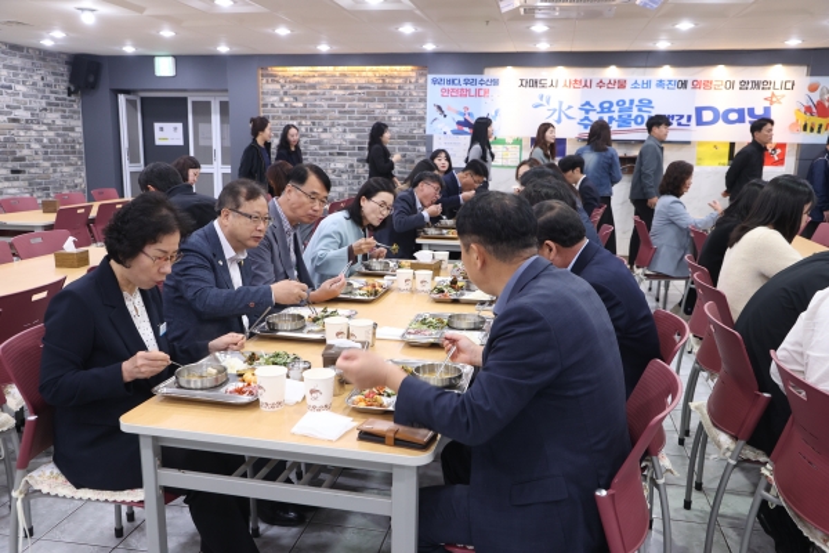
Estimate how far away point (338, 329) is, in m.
2.391
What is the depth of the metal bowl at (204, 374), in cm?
193.3
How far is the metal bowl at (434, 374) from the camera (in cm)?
194.9
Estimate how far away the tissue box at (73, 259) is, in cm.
373.2
